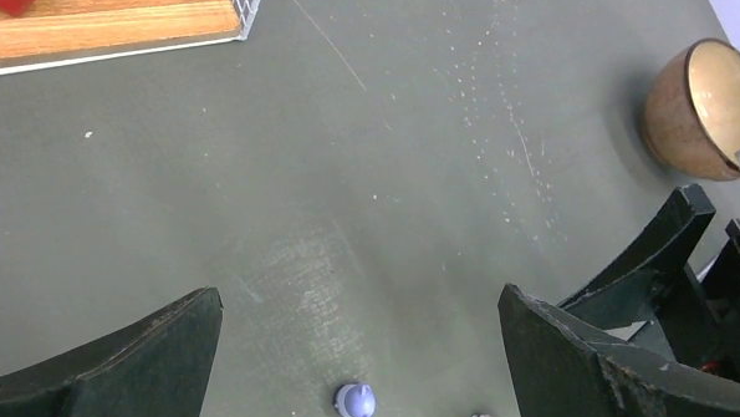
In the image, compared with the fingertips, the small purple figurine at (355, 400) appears lower.
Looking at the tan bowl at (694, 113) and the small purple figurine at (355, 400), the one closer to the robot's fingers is the small purple figurine.
